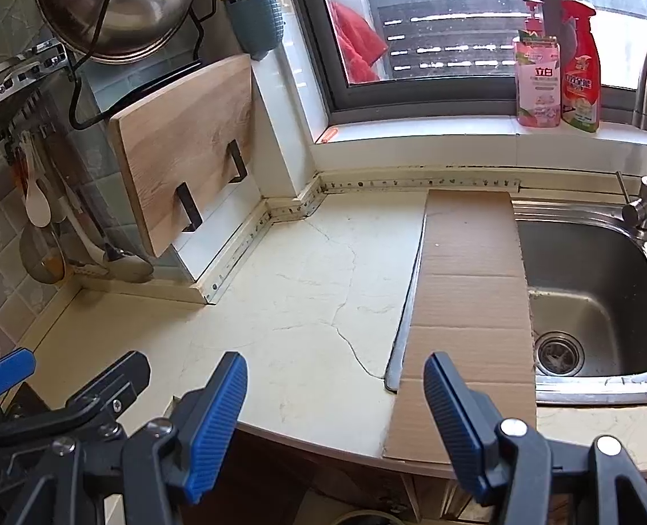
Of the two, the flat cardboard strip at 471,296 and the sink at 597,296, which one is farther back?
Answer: sink
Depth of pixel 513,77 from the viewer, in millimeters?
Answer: 616
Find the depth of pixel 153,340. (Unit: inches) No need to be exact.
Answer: 22
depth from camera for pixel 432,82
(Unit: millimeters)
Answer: 696
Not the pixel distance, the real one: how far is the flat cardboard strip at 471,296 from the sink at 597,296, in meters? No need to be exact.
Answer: 0.38
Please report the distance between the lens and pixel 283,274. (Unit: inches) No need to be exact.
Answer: 24
